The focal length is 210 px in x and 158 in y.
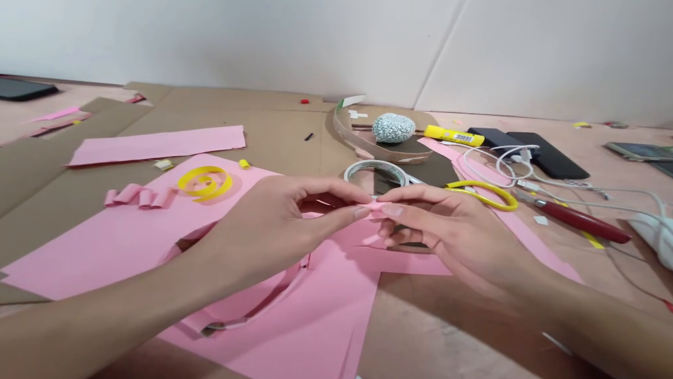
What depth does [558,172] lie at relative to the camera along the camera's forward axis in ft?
1.16

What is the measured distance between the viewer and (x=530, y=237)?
26.4 centimetres

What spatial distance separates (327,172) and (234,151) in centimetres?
15.0

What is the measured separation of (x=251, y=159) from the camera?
1.047ft

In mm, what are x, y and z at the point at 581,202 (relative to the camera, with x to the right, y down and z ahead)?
(404, 29, 319)

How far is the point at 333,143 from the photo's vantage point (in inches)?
14.04

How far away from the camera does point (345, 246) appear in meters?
0.24

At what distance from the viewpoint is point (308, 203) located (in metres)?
0.21

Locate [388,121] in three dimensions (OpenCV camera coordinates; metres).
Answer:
(0.091, -0.158, 0.342)

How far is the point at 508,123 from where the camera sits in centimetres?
49.6

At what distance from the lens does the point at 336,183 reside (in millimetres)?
168

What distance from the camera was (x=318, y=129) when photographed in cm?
37.9

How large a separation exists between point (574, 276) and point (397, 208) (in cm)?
24.6

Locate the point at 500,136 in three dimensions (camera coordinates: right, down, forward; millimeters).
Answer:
(340, -144, 394)

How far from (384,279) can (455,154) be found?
0.31 meters

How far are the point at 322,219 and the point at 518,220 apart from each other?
29.2 cm
